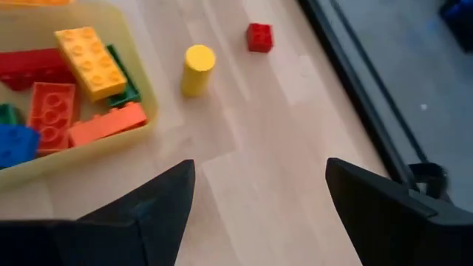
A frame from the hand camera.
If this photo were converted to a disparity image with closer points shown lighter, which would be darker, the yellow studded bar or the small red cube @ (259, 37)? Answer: The small red cube.
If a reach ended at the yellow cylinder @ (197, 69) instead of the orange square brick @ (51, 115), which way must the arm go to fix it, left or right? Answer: Left.
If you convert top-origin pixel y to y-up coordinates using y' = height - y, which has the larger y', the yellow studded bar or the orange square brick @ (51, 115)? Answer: The yellow studded bar.
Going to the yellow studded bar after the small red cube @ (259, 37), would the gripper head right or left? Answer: Left.
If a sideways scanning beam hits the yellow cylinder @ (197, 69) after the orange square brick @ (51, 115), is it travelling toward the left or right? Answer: Right.
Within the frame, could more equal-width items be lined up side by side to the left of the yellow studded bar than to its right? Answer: No.
